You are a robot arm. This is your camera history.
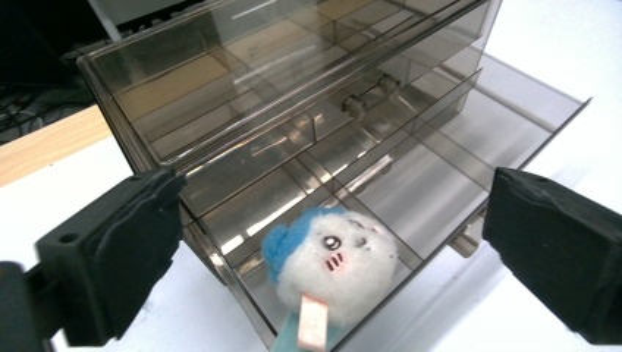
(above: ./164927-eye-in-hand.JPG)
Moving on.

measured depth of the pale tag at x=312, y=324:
11.3 cm
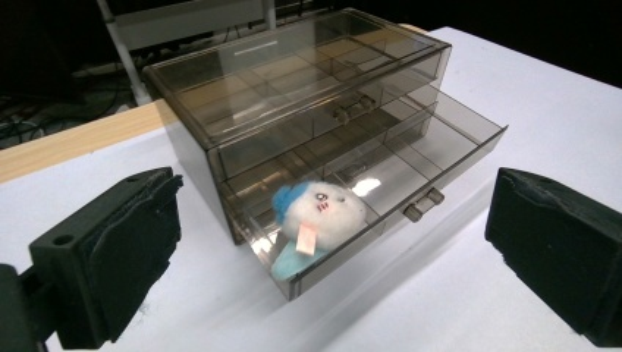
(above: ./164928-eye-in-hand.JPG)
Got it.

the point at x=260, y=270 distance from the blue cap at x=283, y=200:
7.5 cm
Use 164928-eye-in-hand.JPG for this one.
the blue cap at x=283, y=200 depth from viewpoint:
19.8 cm
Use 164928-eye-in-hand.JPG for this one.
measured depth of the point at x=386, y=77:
24.8 cm
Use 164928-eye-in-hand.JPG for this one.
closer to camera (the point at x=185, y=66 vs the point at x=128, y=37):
the point at x=185, y=66
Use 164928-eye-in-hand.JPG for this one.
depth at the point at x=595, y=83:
42.7 cm
